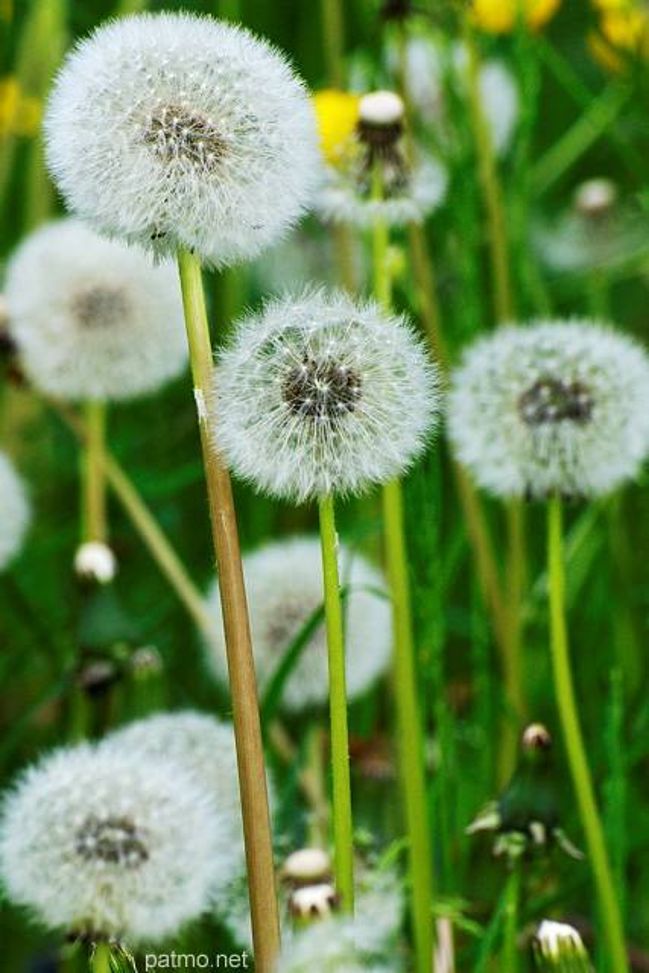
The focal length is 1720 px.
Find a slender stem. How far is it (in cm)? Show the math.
Pixel: (336, 707)
Endpoints: (327, 497), (345, 908)
Size in pixels = √((345 - 327)² + (908 - 497)²) = 411 px
Actual size ≈ 7.3 cm
Distance = focal length × actual size / size in pixels = 1720 × 7.3 / 411 = 30.5 cm
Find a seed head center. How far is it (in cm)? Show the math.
Pixel: (184, 137)
Endpoints: (146, 120), (222, 154)
Size in pixels = √((222 - 146)² + (154 - 120)²) = 83 px
Actual size ≈ 1.5 cm
Distance = focal length × actual size / size in pixels = 1720 × 1.5 / 83 = 31.1 cm
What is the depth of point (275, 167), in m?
0.320
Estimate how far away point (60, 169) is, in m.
0.315
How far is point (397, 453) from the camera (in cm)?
32.0
